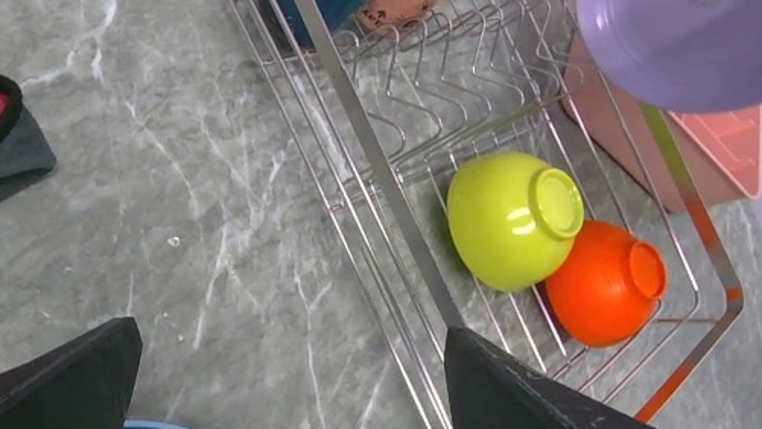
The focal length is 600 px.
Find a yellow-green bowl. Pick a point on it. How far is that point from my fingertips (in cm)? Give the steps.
Where the fingertips would meet: at (290, 336), depth ≈ 14.9 cm
Yellow-green bowl: at (514, 204), depth ≈ 42.2 cm
Forward = object depth - fingertip depth = 42.2 - 14.9 = 27.3 cm
Right of the fingertips ≈ 14.8 cm
Down from the fingertips ≈ -6.1 cm
Total distance = sqrt(forward^2 + right^2 + down^2) = sqrt(27.3^2 + 14.8^2 + (-6.1)^2) = 31.6 cm
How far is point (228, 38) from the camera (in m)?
0.422
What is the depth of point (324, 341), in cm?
40.4
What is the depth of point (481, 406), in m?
0.117
